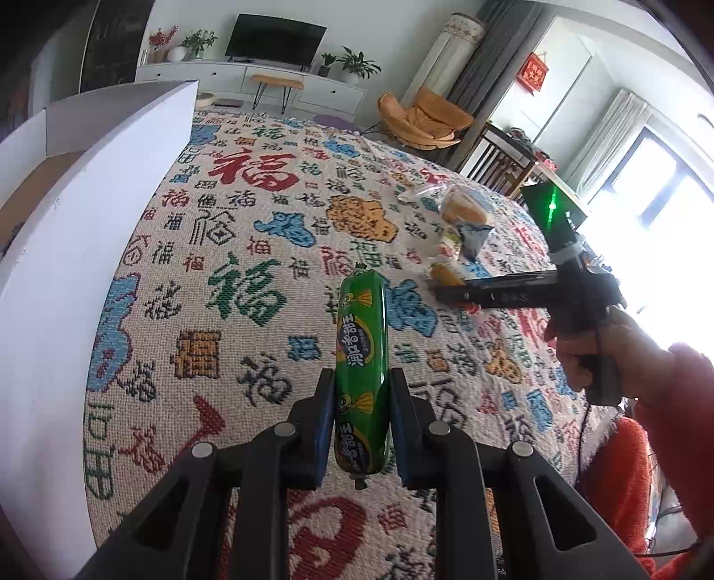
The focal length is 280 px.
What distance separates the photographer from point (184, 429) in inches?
4.90

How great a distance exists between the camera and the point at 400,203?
39.4 centimetres

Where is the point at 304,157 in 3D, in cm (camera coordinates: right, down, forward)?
(-8.7, -23.1, 37.2)

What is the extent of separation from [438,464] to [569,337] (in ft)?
0.662

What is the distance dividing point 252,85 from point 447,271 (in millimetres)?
2679

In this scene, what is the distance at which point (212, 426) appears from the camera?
13.4cm

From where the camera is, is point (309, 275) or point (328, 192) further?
point (328, 192)

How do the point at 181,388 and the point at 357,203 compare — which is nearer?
the point at 181,388

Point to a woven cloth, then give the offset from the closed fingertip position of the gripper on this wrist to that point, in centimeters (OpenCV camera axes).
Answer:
[250, 232], offset (-10.4, -10.5, 10.8)

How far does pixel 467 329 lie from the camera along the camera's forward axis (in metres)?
0.276

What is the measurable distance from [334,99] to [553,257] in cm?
279.1

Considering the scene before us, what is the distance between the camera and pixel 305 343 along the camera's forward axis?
0.639ft

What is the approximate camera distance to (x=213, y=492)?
5.3cm

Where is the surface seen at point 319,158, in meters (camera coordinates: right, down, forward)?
(-0.066, -0.239, 0.392)

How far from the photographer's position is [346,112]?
2234 millimetres

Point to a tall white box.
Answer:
(89,250)

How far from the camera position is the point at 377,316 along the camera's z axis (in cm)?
11.9

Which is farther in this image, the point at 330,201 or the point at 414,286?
the point at 330,201

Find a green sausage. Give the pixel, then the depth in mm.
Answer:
(360, 357), 110 mm

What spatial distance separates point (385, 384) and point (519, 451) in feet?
0.196
